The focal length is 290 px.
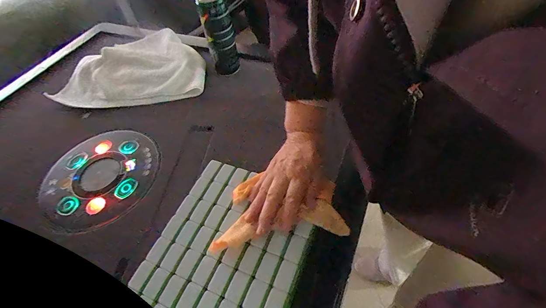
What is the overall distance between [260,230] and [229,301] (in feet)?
0.29

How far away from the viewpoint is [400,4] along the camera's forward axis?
0.396ft

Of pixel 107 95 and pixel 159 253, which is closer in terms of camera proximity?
pixel 159 253

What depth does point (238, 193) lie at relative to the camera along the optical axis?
0.42 metres

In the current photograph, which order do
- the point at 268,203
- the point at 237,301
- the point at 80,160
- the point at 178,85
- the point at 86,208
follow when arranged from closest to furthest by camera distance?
the point at 237,301
the point at 268,203
the point at 86,208
the point at 80,160
the point at 178,85

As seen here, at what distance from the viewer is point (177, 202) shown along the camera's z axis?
0.52 m

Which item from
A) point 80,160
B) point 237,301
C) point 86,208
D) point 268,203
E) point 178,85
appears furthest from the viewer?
point 178,85

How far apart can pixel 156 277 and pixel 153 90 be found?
0.44 meters

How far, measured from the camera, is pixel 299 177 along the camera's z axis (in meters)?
0.39

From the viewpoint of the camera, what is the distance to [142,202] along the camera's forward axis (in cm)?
50.9

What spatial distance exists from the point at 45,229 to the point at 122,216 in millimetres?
117

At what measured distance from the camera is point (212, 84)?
67.8cm

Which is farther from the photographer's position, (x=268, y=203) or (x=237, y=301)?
(x=268, y=203)

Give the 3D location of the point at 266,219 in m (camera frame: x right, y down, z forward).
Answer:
(-0.008, 0.087, 0.381)

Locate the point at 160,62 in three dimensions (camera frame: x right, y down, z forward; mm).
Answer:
(-273, -222, 702)

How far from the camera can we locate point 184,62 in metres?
0.69

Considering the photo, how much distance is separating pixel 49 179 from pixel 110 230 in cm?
20.1

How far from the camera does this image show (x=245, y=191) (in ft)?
1.38

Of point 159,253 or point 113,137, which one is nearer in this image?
point 159,253

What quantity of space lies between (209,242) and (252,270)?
7.2 cm

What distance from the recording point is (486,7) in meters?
0.13

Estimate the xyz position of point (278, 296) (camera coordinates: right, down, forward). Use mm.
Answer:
(7, 170, 343)

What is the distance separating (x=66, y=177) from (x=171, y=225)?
295 mm
